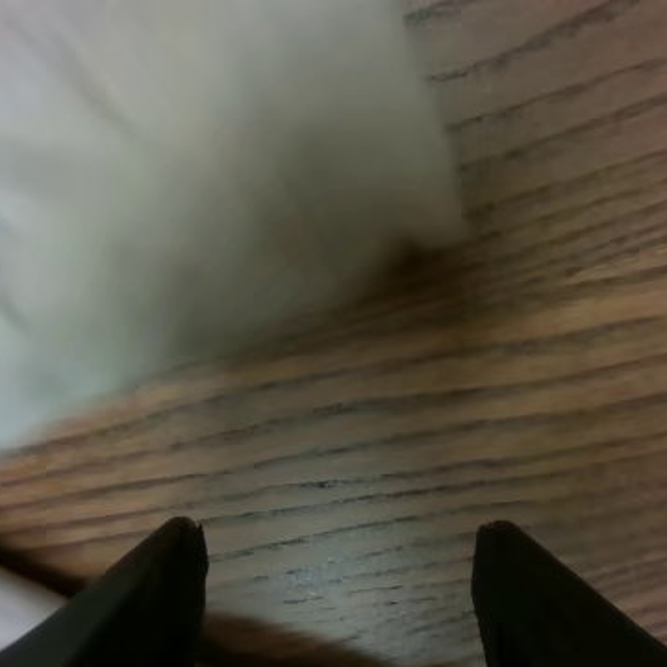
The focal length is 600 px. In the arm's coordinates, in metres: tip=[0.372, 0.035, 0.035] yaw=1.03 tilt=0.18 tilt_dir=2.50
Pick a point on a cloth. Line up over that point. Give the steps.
Cloth: pixel (73, 184)
Spot straight below the gripper: (334, 439)
Gap right in the image ≈ -0.055 m
Gap up in the image ≈ 0.056 m
Image right, in the arm's axes = (cos(yaw), sin(yaw)) = (cos(1.03), sin(1.03)) = (0.515, 0.857)
Image up, in the arm's axes = (-sin(yaw), cos(yaw)) = (-0.857, 0.515)
Move = gap right × image right + gap up × image up = -0.055 × (0.515, 0.857) + 0.056 × (-0.857, 0.515) = (-0.076, -0.018) m
Target = tip + move = (0.372, 0.035) + (-0.076, -0.018) = (0.296, 0.017) m
Length of the move = √((-0.076)² + (-0.018)²) = 0.078 m
Lined up before moving (within 0.02 m)? 0.078 ≥ 0.02, so no
